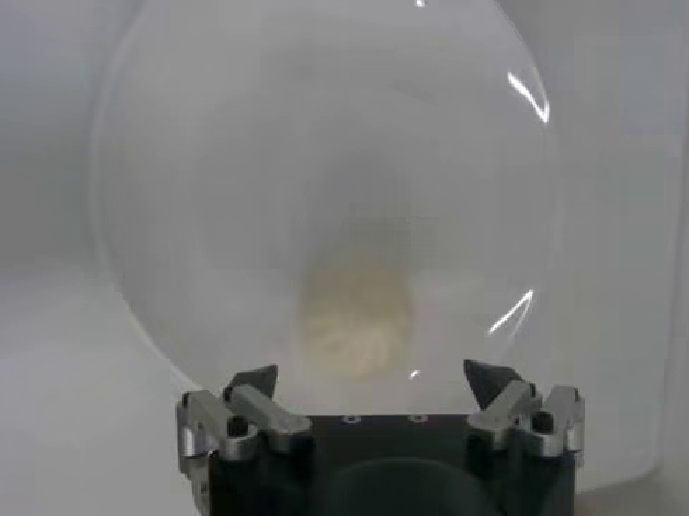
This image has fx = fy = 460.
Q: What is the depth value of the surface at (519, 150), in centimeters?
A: 33.9
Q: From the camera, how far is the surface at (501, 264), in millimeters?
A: 352
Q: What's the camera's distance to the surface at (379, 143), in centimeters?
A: 31.4
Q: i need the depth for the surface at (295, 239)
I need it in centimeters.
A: 30.1
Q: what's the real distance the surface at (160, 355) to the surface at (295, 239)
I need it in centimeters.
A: 10.8
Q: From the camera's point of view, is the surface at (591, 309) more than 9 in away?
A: yes
